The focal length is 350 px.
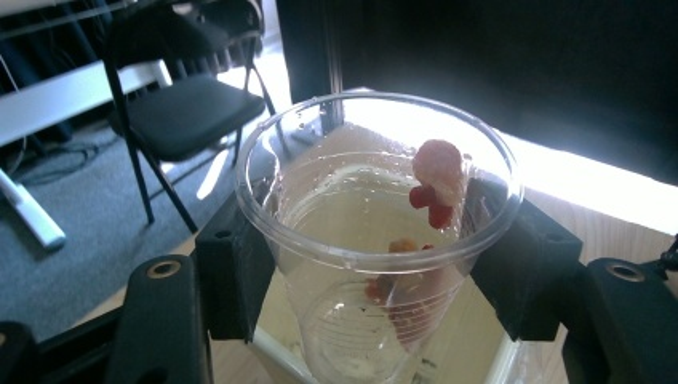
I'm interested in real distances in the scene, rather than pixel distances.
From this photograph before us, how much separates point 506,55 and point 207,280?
1282 millimetres

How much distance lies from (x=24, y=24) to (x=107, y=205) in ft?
2.621

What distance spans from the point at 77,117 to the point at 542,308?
7.146 ft

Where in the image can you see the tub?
(488, 336)

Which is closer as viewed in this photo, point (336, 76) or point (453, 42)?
point (453, 42)

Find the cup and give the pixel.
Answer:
(360,232)

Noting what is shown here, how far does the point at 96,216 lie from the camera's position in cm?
136.9

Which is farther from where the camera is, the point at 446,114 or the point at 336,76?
the point at 336,76

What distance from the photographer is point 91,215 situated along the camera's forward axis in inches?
54.35

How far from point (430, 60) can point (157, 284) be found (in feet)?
4.631

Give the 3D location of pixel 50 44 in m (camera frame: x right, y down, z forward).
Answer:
(-1.246, -0.641, 1.488)

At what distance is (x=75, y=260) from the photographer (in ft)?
3.998

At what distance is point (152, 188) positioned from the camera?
4.644ft

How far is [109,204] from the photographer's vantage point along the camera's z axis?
1.422 metres

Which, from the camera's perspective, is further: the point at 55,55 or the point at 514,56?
the point at 55,55

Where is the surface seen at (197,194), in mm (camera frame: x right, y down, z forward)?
(-581, 8, 1421)

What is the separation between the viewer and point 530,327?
78 mm

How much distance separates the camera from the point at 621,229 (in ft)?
1.303

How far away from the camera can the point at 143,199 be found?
1.170 meters
